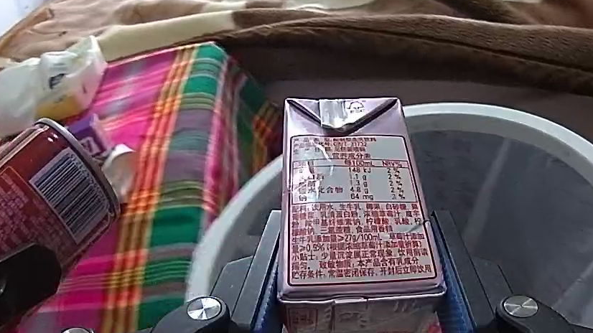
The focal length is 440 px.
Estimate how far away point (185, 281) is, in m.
0.227
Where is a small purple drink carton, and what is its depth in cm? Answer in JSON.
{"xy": [358, 275], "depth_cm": 9.0}
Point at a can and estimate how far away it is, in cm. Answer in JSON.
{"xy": [39, 191], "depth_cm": 11.4}
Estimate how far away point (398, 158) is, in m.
0.116
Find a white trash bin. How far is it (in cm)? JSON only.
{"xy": [534, 197], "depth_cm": 26.3}
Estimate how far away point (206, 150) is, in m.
0.336
